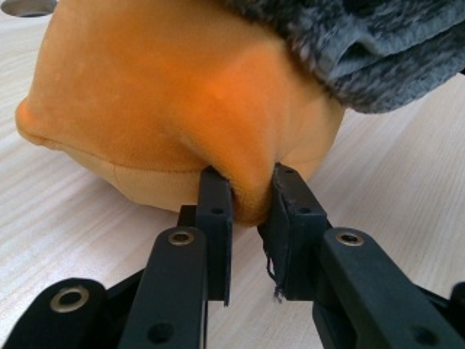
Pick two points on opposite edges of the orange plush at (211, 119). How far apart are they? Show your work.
Actual span ≈ 10.8 cm
Edge pixels: (50, 26), (307, 175)
Span in pixels = sqrt((307 - 50)^2 + (175 - 26)^2) = 297 px
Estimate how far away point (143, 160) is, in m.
0.110
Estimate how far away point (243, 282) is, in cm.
14.6
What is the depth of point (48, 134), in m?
0.112
